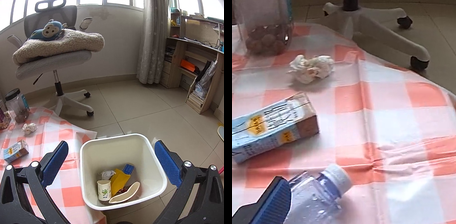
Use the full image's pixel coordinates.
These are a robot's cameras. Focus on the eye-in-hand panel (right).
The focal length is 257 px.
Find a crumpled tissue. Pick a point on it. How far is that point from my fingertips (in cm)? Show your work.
Where the fingertips would meet: pixel (380, 178), depth ~ 13.1 cm
Crumpled tissue: pixel (311, 67), depth ~ 36.9 cm
Forward = object depth - fingertip depth = 36.9 - 13.1 = 23.8 cm
Right of the fingertips ~ -10.2 cm
Down from the fingertips ~ -10.0 cm
Straight-line distance = sqrt(forward**2 + right**2 + down**2) = sqrt(23.8**2 + (-10.2)**2 + (-10.0)**2) = 27.8 cm
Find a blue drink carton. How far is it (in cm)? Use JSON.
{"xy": [270, 128], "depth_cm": 28.5}
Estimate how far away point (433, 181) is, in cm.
28.1
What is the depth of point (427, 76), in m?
0.838
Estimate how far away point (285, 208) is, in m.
0.101
